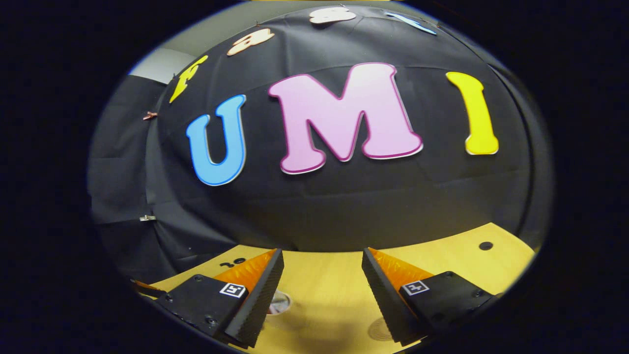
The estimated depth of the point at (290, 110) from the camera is 36.8 centimeters.
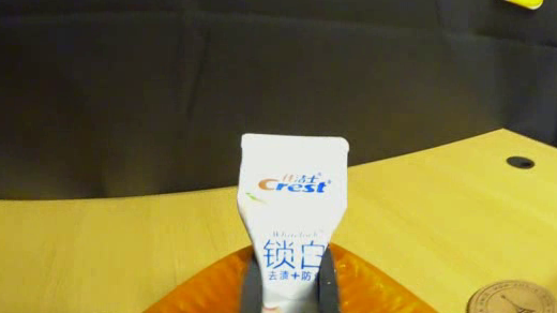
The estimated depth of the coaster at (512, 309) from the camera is 22.2 centimeters.
